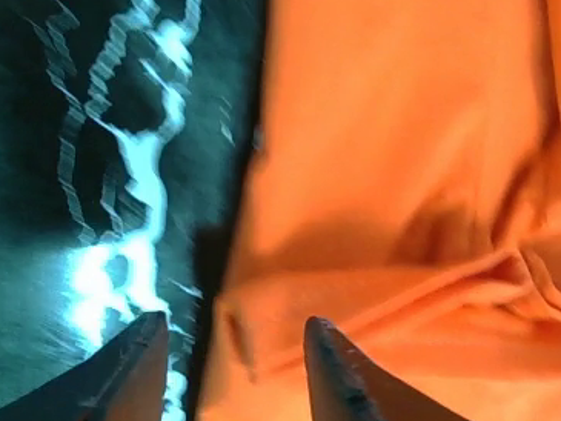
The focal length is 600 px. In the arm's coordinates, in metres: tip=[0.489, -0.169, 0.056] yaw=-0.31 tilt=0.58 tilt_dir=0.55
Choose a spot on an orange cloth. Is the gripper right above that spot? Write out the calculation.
Orange cloth: at (498, 109)
Going straight down, the gripper lands at: (187, 266)
Error right in the picture ≈ 0.101 m
Error up in the picture ≈ 0.043 m
Picture right, in the arm's axes = (cos(yaw), sin(yaw)) = (cos(-0.31), sin(-0.31)) = (0.952, -0.305)
Picture up, in the arm's axes = (-sin(yaw), cos(yaw)) = (0.305, 0.952)
Move = error right * picture right + error up * picture up = 0.101 * (0.952, -0.305) + 0.043 * (0.305, 0.952) = (0.109, 0.010) m
Goal = tip + move = (0.489, -0.169) + (0.109, 0.010) = (0.598, -0.159) m
Length of the move = sqrt(0.109^2 + 0.010^2) = 0.109 m
Lined up (within 0.02 m)? 0.109 >= 0.02, so no
